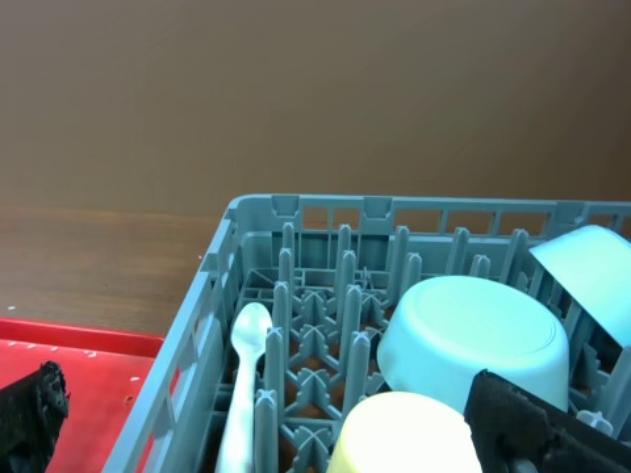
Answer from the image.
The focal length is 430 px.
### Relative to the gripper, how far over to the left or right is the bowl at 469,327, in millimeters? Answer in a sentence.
The left/right gap between the gripper fingers and the bowl at 469,327 measures 124 millimeters right.

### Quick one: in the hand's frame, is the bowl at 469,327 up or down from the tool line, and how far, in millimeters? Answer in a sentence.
The TCP, moving up or down in the tool frame to center on the bowl at 469,327, needs to go 88 millimeters down.

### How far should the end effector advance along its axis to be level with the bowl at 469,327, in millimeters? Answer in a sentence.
Along the gripper's pointing direction, the bowl at 469,327 lies ahead of the fingertips by 141 millimeters.

